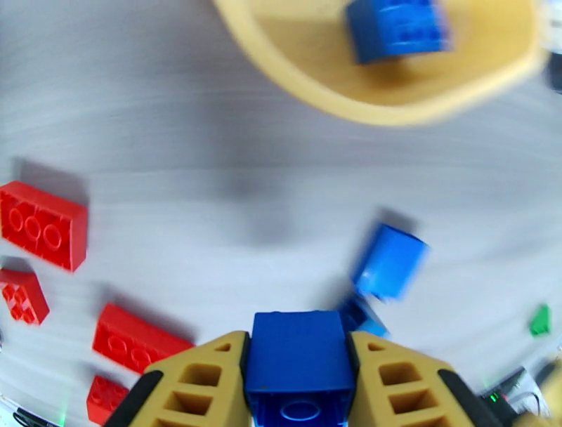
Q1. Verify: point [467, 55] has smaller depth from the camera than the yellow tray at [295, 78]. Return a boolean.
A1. false

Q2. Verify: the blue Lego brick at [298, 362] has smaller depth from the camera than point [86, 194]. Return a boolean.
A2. true

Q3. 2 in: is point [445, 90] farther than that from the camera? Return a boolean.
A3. true

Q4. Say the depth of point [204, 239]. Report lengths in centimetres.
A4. approx. 14.7 cm

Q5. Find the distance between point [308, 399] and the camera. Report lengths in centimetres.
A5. approx. 7.7 cm

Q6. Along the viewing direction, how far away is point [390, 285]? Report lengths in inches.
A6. approx. 6.3 in

